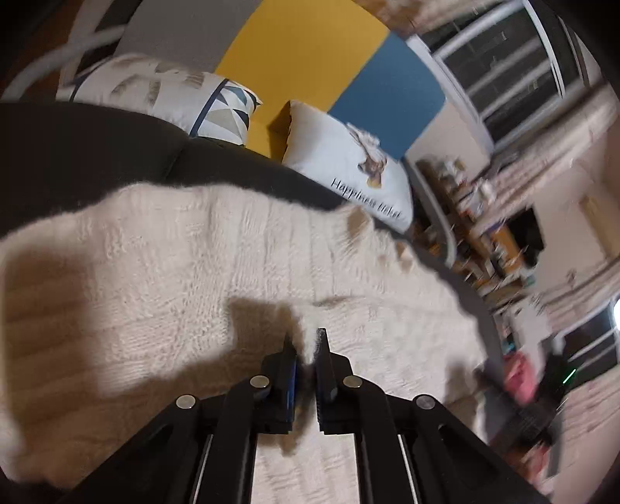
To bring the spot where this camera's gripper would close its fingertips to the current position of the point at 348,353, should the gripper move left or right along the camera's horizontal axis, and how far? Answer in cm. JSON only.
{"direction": "right", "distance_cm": 2.8}

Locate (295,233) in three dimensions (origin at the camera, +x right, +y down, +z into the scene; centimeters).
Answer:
(-0.7, -2.7, 17.0)

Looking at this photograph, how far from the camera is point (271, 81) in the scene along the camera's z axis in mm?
537

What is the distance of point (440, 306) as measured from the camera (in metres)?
0.280

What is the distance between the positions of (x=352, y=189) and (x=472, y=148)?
113.9 centimetres

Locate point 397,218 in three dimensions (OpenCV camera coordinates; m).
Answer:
(0.296, -0.165, 0.706)

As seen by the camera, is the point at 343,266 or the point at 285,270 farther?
the point at 343,266

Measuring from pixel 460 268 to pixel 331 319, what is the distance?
4.393 feet

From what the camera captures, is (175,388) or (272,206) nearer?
(175,388)

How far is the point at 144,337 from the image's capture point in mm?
85

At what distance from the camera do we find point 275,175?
20.7 centimetres

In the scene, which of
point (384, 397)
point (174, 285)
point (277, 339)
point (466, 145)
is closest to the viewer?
point (384, 397)

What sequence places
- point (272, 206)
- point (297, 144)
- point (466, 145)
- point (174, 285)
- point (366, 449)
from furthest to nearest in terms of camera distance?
point (466, 145)
point (297, 144)
point (272, 206)
point (174, 285)
point (366, 449)

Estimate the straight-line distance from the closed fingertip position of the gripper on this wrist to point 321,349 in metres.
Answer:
0.027

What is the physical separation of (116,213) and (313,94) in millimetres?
731

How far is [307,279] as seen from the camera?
16.0 cm

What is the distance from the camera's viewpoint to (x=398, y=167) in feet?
2.464

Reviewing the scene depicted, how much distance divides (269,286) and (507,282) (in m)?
2.478

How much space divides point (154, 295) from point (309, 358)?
0.266 feet

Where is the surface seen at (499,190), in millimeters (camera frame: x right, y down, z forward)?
(1308, -540, 1131)

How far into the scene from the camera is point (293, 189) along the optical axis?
20.3 centimetres

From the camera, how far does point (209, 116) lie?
0.370 meters

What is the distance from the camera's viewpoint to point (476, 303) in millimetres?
506

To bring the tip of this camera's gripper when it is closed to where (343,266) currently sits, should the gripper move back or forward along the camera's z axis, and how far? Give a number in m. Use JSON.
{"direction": "forward", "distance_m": 0.060}

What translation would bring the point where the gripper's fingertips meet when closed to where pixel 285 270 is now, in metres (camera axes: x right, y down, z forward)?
(-0.012, -0.035, 0.021)

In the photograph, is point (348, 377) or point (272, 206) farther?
point (272, 206)

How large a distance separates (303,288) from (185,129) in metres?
0.402
